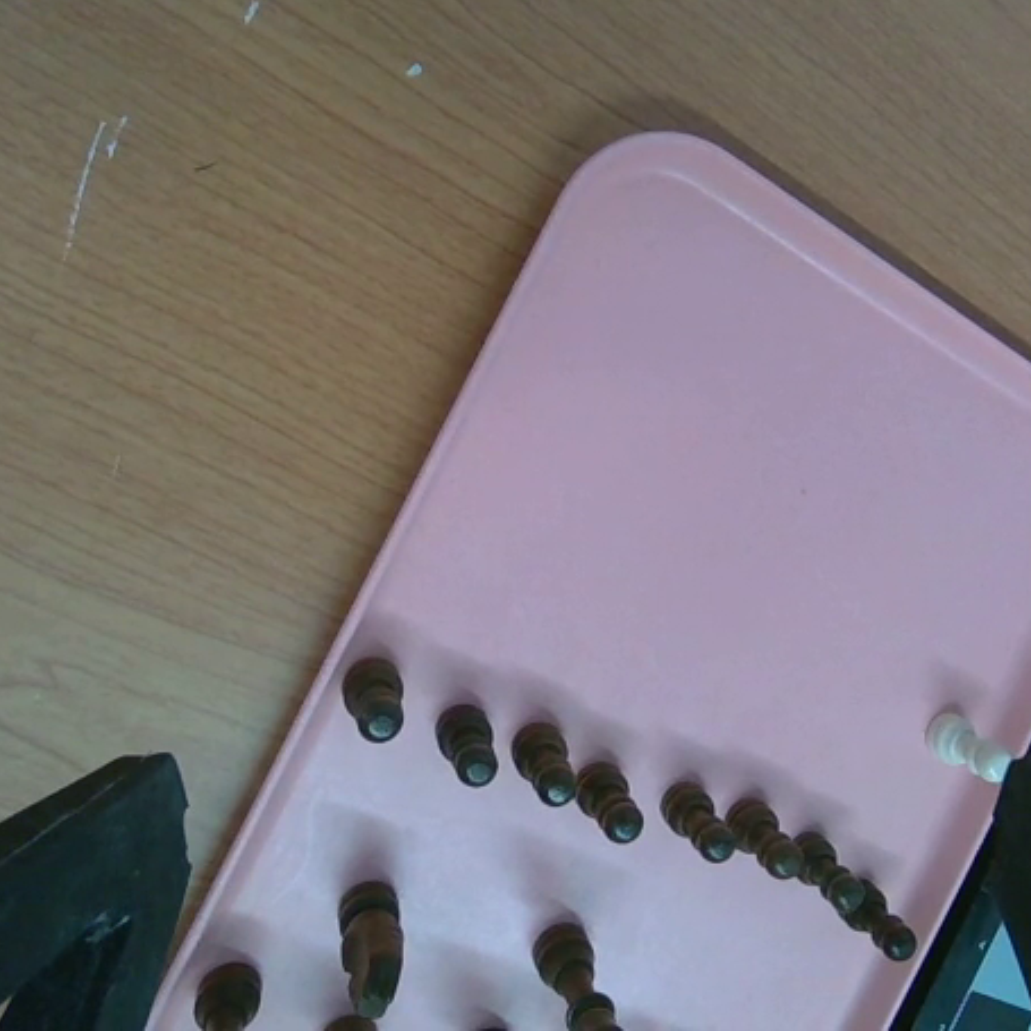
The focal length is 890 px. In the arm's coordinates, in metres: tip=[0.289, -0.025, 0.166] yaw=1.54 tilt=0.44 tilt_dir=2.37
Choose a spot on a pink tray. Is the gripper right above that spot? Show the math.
Pink tray: pixel (746, 510)
Spot straight below the gripper: (418, 560)
Gap right in the image ≈ 0.098 m
Gap up in the image ≈ 0.010 m
Image right, in the arm's axes = (cos(yaw), sin(yaw)) = (cos(1.54), sin(1.54)) = (0.031, 1.000)
Image up, in the arm's axes = (-sin(yaw), cos(yaw)) = (-1.000, 0.031)
Move = gap right · image right + gap up · image up = 0.098 · (0.031, 1.000) + 0.010 · (-1.000, 0.031) = (-0.007, 0.098) m
Goal = tip + move = (0.289, -0.025) + (-0.007, 0.098) = (0.282, 0.073) m
Length of the move = √((-0.007)² + 0.098²) = 0.098 m
Lined up (within 0.02 m)? 0.098 ≥ 0.02, so no
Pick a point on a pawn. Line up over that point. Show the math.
Pawn: pixel (606, 803)
Spot straight below the gripper: (418, 560)
Gap right in the image ≈ 0.048 m
Gap up in the image ≈ -0.069 m
Image right, in the arm's axes = (cos(yaw), sin(yaw)) = (cos(1.54), sin(1.54)) = (0.031, 1.000)
Image up, in the arm's axes = (-sin(yaw), cos(yaw)) = (-1.000, 0.031)
Move = gap right · image right + gap up · image up = 0.048 · (0.031, 1.000) + (-0.069) · (-1.000, 0.031) = (0.070, 0.046) m
Goal = tip + move = (0.289, -0.025) + (0.070, 0.046) = (0.359, 0.021) m
Length of the move = √(0.070² + 0.046²) = 0.084 m
Lined up already (within 0.02 m)? 0.084 ≥ 0.02, so no
